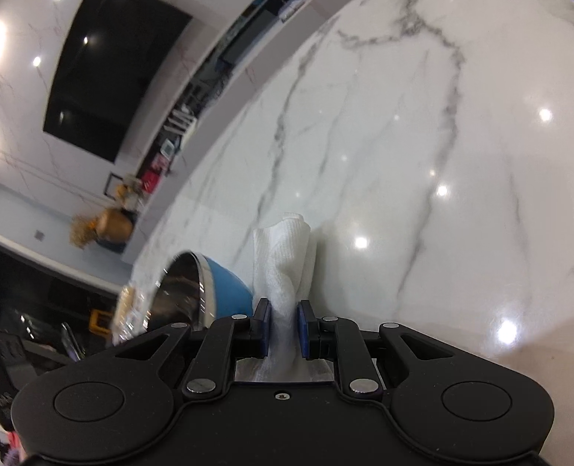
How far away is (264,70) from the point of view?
117.1 centimetres

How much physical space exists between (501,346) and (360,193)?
0.411 feet

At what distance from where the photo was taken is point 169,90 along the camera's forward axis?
1.410m

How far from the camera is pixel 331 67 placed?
0.274m

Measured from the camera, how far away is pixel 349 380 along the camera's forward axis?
5.7 centimetres

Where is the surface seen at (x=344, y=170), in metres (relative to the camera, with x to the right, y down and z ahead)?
(0.042, -0.045, 0.196)

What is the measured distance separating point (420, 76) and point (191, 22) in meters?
1.504

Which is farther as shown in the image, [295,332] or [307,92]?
[307,92]

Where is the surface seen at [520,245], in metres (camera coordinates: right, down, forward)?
(0.100, 0.004, 0.087)

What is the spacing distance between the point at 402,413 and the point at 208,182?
17.74 inches

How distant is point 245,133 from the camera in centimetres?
40.4

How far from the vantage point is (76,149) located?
61.97 inches

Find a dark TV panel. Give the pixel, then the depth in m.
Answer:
[111,76], 1.178 m

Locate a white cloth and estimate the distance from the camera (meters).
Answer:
(285, 258), 0.139 meters

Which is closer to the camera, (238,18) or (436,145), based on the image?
(436,145)

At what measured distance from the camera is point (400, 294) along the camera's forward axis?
0.420ft

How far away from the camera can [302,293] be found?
5.83 inches

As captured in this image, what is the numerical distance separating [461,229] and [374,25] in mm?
269

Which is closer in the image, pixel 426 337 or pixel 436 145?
pixel 426 337
